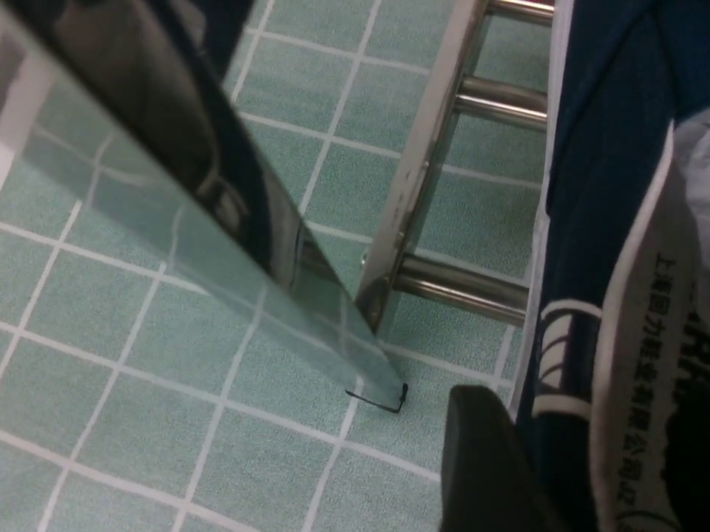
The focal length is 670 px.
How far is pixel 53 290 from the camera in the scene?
276 mm

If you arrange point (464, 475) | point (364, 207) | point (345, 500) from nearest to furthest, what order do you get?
point (464, 475), point (345, 500), point (364, 207)

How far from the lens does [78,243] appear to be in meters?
0.282

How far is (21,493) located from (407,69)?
23.2cm

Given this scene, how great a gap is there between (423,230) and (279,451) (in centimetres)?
10.2

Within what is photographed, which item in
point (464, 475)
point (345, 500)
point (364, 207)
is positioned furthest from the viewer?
point (364, 207)

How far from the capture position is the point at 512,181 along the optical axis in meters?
0.267

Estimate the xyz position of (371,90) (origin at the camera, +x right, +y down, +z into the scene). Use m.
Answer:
(0.007, -0.076, 0.289)

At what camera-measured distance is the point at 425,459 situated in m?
0.241

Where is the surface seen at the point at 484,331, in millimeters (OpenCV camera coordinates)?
(48, 24, 251)

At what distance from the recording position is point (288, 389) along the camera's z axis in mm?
253

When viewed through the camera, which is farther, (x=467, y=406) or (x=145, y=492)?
(x=145, y=492)

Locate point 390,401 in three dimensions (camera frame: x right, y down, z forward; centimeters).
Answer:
(1.3, 4.9, 24.0)

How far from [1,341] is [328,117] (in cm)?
16.6

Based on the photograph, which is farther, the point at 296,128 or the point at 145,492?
the point at 296,128

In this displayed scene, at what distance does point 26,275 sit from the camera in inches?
11.02

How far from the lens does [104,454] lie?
25.3 centimetres

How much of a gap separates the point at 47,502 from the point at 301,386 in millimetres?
106

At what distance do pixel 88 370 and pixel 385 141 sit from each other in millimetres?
153

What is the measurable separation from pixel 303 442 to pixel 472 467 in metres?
0.164

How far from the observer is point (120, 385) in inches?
10.27

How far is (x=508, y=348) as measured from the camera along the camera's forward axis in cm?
24.8
